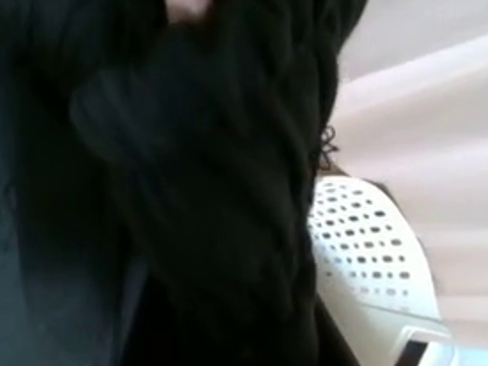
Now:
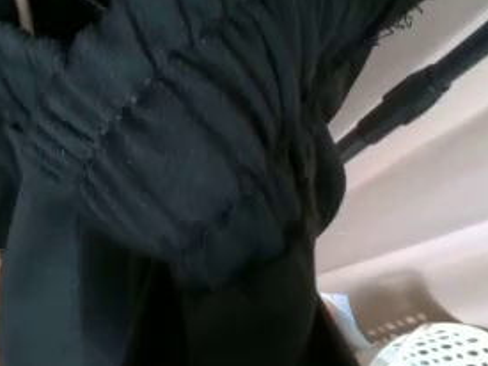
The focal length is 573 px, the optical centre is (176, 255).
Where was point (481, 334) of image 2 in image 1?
[366, 187]
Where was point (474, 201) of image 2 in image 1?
[377, 46]
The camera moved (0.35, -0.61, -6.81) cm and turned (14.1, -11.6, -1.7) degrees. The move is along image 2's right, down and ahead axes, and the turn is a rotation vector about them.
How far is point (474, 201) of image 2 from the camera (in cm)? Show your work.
Same point in image 1: (377, 46)
Lens distortion: small
Corrected for the turn = (377, 46) rotated by (-14.1, 11.6, 1.7) degrees = (507, 191)
Parallax in x = 507 − 474 = 33 px
Pixels from centre = 507 − 176 = 331 px
Depth = (focal length × move right − pixels from centre × move ahead) ÷ parallax = (573 × 0.35 − 331 × (-6.81)) ÷ 33 = (200.55 − (-2254.11)) ÷ 33 = 2454.66 ÷ 33 = 74.4 cm
